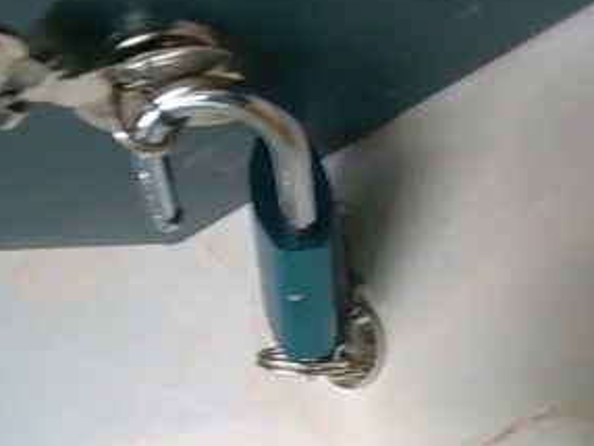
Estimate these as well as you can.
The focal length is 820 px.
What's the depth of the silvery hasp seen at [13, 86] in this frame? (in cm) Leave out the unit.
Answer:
8.3
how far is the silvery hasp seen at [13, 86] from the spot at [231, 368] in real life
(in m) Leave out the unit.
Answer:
0.090
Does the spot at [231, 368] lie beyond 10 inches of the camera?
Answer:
No
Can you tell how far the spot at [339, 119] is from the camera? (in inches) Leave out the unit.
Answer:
4.7
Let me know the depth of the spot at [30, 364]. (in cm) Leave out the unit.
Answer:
25.0
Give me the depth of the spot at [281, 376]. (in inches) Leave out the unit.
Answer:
5.9
